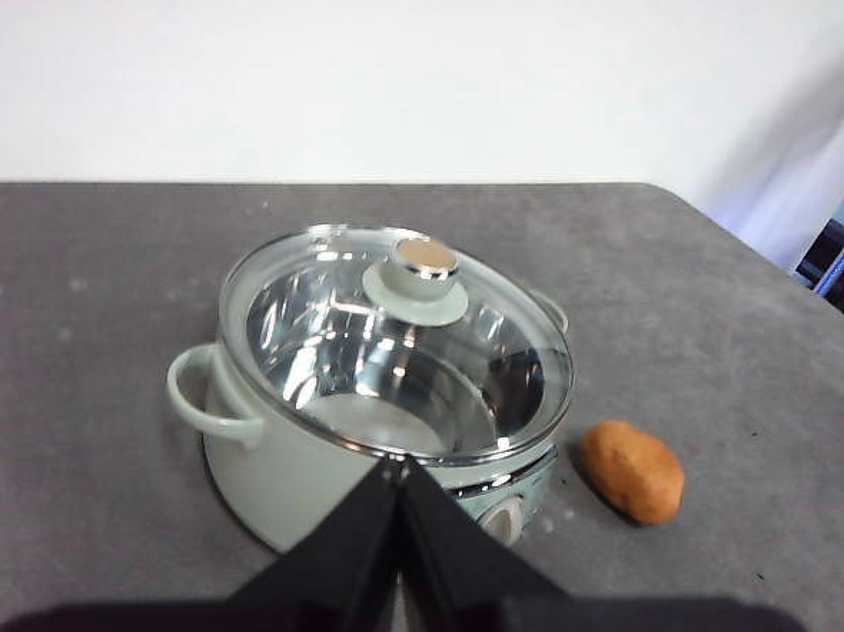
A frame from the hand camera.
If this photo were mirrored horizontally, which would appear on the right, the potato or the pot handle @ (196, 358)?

the pot handle

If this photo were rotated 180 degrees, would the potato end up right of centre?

no

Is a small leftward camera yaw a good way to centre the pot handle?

yes

